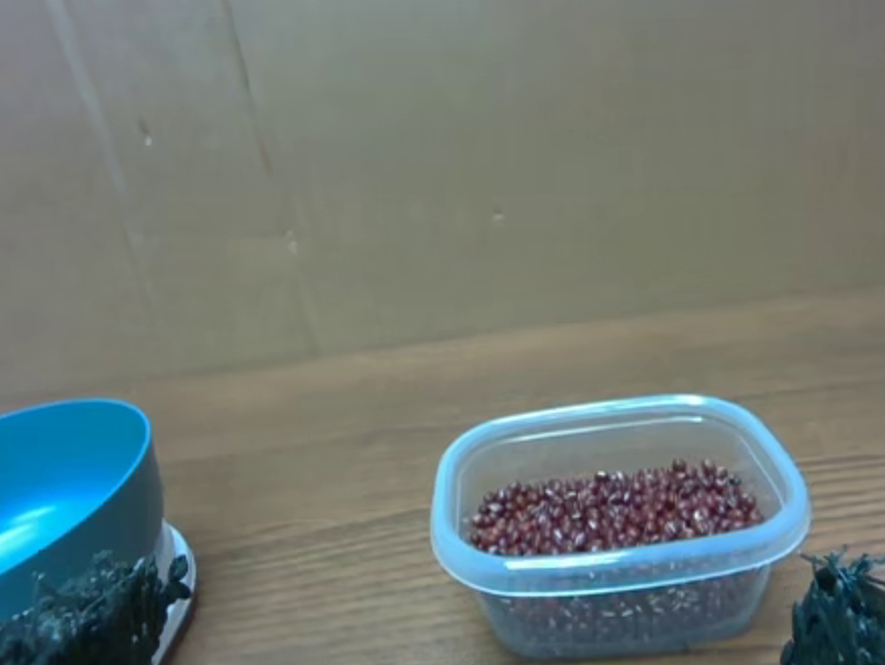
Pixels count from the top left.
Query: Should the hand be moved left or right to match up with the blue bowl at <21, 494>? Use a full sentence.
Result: The blue bowl at <21, 494> is positioned to the gripper's left.
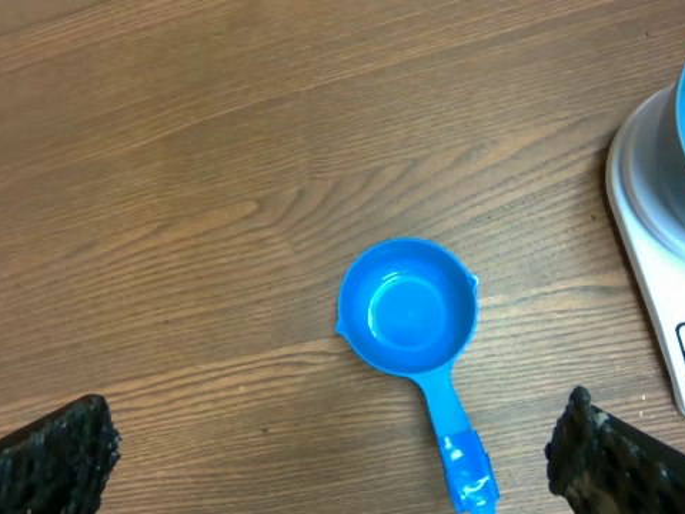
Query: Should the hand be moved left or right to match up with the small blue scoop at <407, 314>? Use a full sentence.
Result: The small blue scoop at <407, 314> is positioned to the gripper's right.
